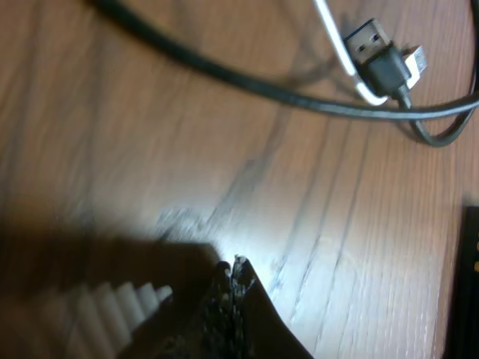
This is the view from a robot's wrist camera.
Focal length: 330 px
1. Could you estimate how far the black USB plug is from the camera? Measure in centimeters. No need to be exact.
13 centimeters
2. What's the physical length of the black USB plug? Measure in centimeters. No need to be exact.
4 centimeters
